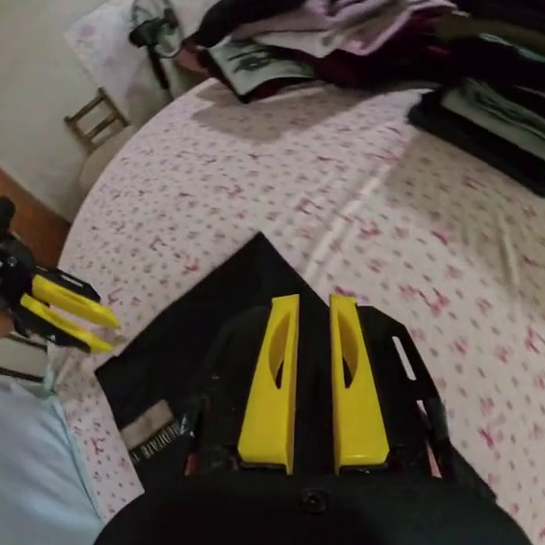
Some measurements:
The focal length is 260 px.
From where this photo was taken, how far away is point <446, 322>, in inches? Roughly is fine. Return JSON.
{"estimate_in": 8}

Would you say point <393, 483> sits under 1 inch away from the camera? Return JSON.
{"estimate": false}

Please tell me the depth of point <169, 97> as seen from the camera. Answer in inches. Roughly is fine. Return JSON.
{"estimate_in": 50}

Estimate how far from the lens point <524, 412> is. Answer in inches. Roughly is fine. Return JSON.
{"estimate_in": 6}

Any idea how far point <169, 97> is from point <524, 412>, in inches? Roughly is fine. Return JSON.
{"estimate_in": 71}

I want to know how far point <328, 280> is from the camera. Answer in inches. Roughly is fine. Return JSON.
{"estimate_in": 10}

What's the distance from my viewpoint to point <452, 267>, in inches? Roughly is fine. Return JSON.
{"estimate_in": 9}

